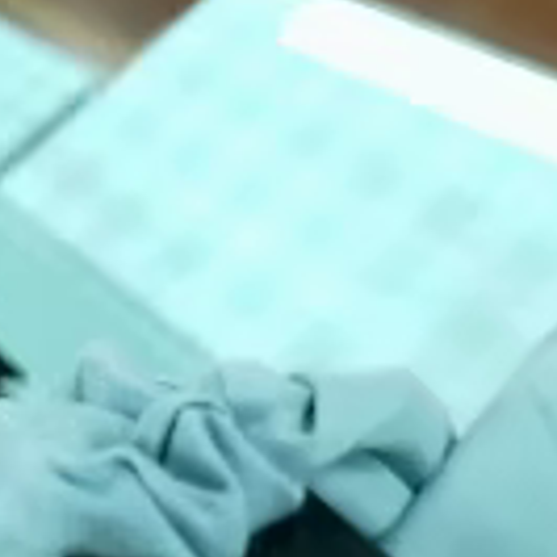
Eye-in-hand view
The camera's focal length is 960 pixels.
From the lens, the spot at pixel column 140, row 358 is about 76.2 centimeters away.
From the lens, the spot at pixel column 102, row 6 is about 101.8 centimeters away.
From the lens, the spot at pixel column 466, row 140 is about 78.2 centimeters away.
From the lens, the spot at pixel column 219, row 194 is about 82.9 centimeters away.
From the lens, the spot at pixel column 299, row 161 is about 82.3 centimeters away.
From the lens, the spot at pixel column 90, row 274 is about 82.4 centimeters away.
